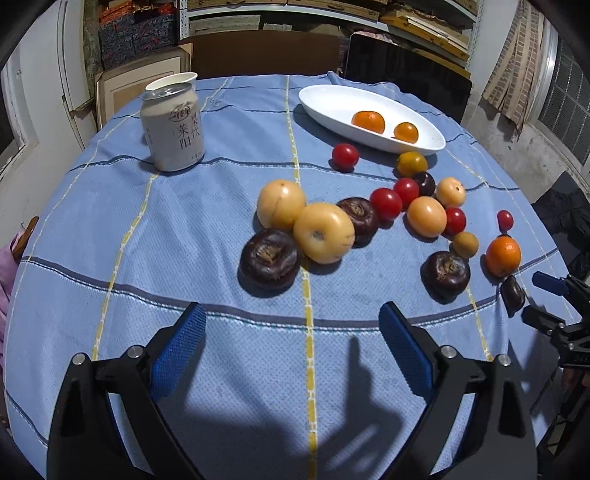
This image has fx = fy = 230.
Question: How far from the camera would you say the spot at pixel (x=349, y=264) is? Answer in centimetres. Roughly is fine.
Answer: 17 centimetres.

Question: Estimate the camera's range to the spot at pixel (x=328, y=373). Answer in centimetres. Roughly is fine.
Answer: 12 centimetres.

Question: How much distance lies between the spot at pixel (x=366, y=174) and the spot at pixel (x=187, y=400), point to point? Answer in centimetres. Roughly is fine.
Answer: 27 centimetres.

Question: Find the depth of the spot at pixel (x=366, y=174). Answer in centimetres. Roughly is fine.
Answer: 24 centimetres.

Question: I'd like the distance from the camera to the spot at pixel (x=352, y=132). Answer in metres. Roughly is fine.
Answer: 0.25 metres.

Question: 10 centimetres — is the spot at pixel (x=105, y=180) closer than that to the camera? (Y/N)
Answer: N.

